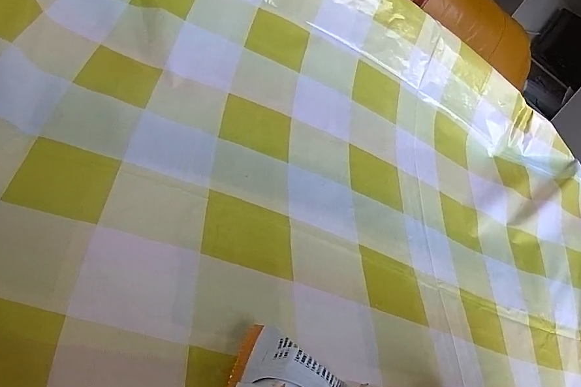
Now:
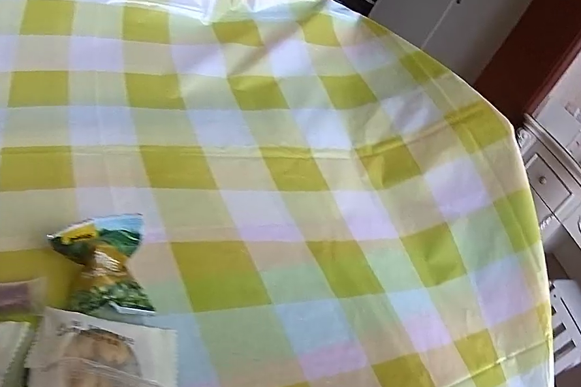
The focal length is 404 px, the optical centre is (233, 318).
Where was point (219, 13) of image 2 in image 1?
[500, 147]
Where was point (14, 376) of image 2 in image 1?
out of view
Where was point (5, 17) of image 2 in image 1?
[337, 70]
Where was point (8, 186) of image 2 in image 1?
[377, 303]
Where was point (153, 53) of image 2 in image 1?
[457, 176]
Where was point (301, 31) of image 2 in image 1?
[559, 194]
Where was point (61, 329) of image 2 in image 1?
out of view
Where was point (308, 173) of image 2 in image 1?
[552, 349]
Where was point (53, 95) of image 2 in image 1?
[389, 194]
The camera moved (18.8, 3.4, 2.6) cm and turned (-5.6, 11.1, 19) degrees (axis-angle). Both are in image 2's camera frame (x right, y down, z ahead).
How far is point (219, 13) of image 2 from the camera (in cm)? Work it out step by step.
In image 1: (500, 147)
Lens distortion: too large to triangulate
Depth ≈ 40.1 cm
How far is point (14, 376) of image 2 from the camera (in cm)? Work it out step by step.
In image 1: out of view, so can't triangulate
Depth ≈ 17.3 cm
